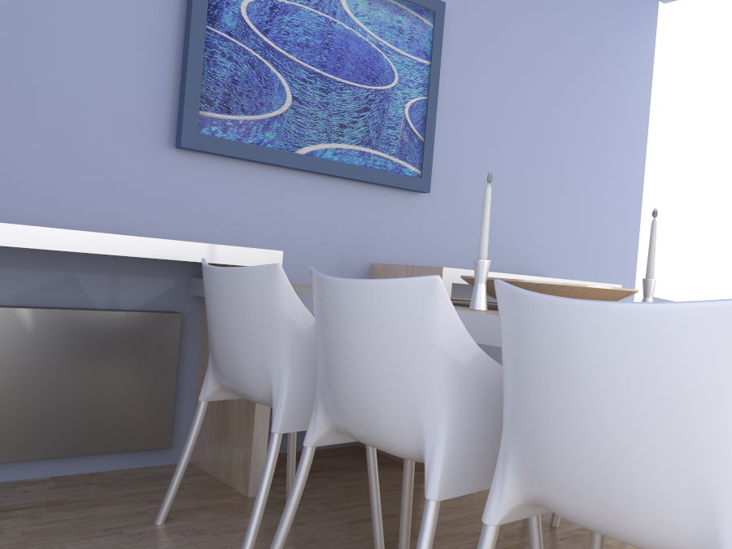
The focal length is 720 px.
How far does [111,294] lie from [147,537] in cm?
92

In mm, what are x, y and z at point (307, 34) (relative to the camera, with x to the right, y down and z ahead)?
(-237, -980, 2950)

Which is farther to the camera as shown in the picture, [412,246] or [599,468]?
[412,246]

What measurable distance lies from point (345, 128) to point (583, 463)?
2.25 m

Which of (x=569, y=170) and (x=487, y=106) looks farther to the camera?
(x=569, y=170)

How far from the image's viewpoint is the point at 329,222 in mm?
3148

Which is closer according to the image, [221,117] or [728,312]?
[728,312]

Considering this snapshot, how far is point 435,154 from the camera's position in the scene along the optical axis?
11.5 feet

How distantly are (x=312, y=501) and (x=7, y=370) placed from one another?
1.08 metres

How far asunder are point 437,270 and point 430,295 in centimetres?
162

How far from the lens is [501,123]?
12.5ft

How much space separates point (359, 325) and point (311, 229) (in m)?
1.67

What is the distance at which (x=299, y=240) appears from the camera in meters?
3.06

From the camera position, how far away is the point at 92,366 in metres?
2.47

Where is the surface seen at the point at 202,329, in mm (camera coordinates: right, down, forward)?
(-634, 214, 2788)

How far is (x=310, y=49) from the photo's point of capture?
9.71 feet

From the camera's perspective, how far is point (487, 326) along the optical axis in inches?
61.8

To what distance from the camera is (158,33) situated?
2633mm

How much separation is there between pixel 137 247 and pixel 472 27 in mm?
2238

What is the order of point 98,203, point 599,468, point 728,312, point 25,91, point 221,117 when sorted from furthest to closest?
point 221,117 > point 98,203 > point 25,91 > point 599,468 > point 728,312

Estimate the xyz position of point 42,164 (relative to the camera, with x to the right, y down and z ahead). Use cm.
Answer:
(-108, -37, 241)

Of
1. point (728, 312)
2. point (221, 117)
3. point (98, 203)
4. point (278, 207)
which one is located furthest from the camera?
point (278, 207)

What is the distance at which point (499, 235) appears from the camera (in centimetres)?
383
